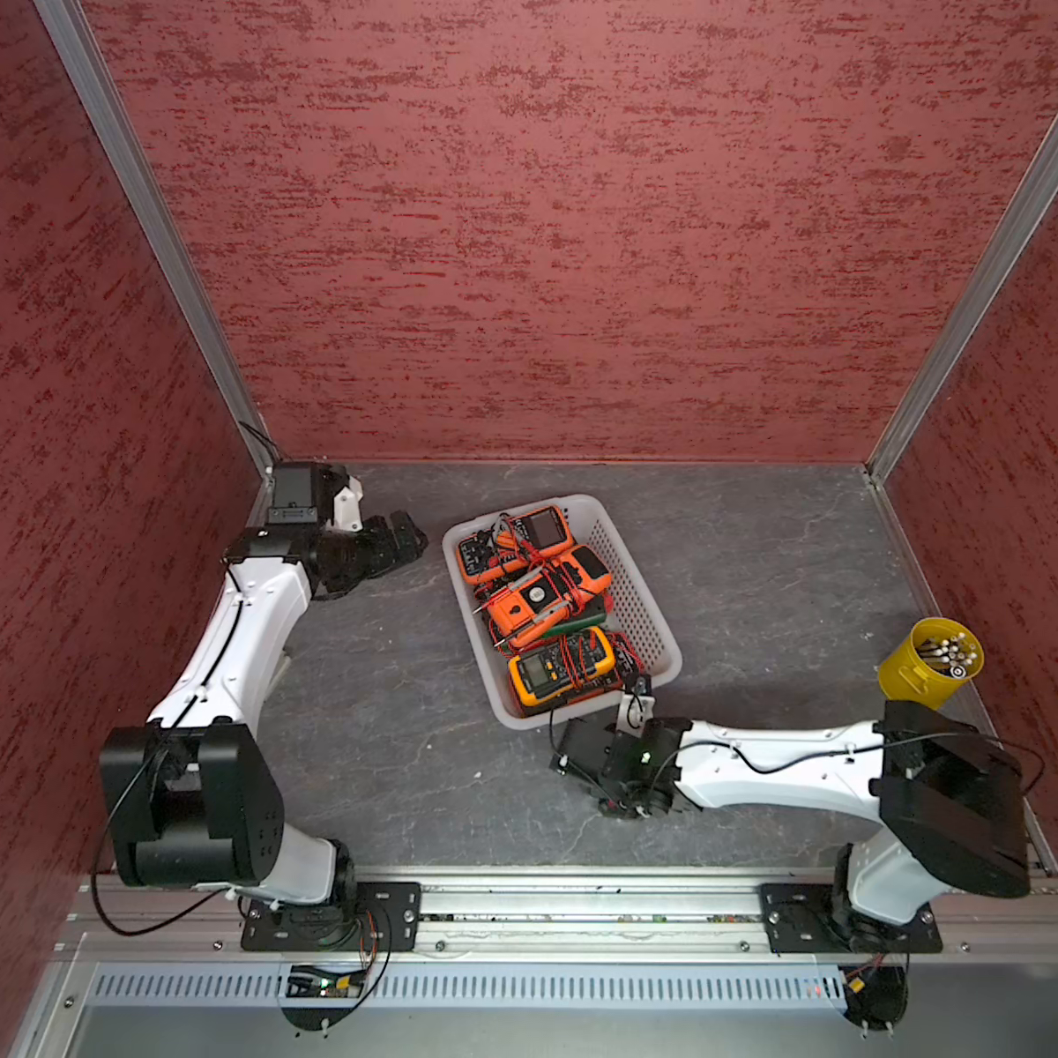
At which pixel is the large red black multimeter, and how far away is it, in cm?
(606, 659), 87.4 cm
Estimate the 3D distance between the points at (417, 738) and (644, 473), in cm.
64.0
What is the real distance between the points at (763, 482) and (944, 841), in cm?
85.2
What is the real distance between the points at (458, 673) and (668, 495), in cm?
50.9
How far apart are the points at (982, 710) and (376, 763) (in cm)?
91.1
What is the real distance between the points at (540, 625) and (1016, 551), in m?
0.69
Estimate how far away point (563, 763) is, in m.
0.65
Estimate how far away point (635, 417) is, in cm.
118.5
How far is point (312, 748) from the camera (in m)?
0.89
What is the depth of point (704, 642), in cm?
99.9
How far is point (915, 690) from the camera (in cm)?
87.5
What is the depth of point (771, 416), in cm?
118.4
